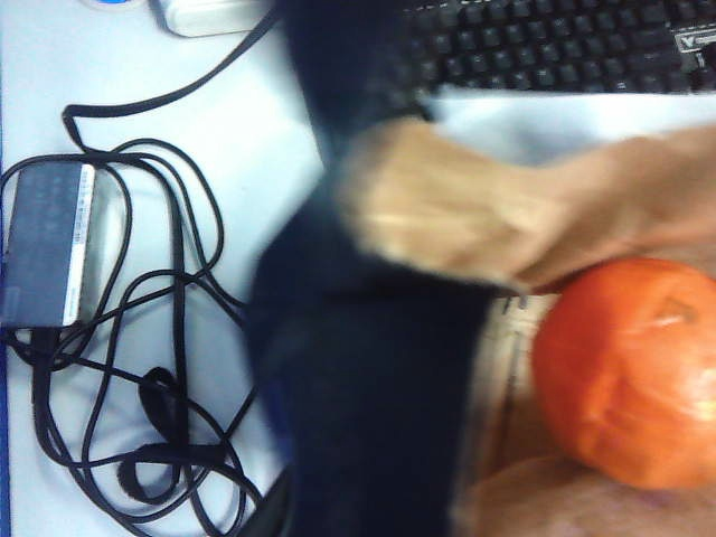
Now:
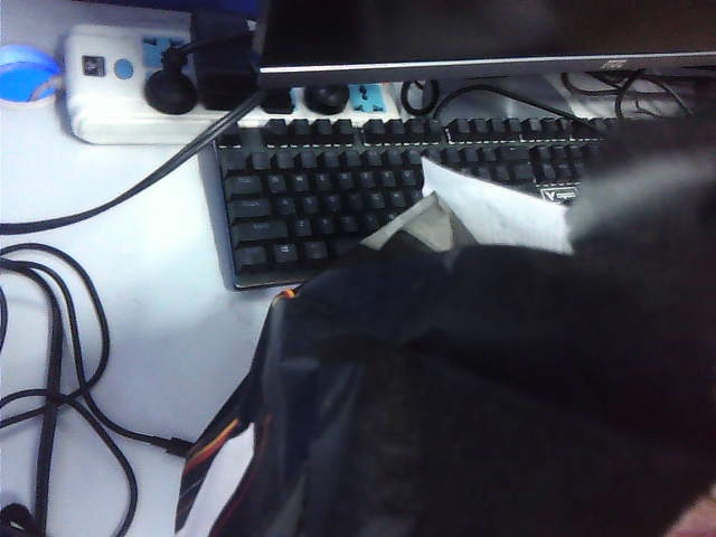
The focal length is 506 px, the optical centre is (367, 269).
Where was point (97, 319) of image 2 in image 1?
[211, 206]
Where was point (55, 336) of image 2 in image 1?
[175, 221]
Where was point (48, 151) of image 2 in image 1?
[148, 49]
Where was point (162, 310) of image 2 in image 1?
[267, 196]
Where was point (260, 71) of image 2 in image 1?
out of view
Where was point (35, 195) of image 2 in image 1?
[141, 92]
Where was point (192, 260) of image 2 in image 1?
[291, 146]
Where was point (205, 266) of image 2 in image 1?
[303, 152]
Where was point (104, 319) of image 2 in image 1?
[216, 206]
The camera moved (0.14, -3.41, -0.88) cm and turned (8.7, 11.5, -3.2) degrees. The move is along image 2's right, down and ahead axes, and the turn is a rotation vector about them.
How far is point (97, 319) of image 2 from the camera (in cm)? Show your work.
Same point in image 1: (211, 206)
Lens distortion: small
Corrected for the turn = (211, 206) rotated by (-8.7, -11.5, 3.2) degrees = (95, 269)
Disparity in y = 269 − 319 = -50 px
Pixels from centre = 269 − 269 = 0 px
Depth = (focal length × move down − pixels from centre × move ahead) ÷ disparity = (506 × (-3.41) − 0 × (-0.88)) ÷ (-50) = (-1725.46 − 0) ÷ (-50) = -1725.46 ÷ (-50) = 34.5 cm
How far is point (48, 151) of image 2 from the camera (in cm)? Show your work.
Same point in image 1: (148, 49)
Lens distortion: small
Corrected for the turn = (148, 49) rotated by (-8.7, -11.5, 3.2) degrees = (43, 102)
Disparity in y = 102 − 151 = -49 px
Pixels from centre = 102 − 269 = -167 px
Depth = (focal length × move down − pixels from centre × move ahead) ÷ disparity = (506 × (-3.41) − (-167) × (-0.88)) ÷ (-49) = (-1725.46 − 146.96) ÷ (-49) = -1872.42 ÷ (-49) = 38.2 cm
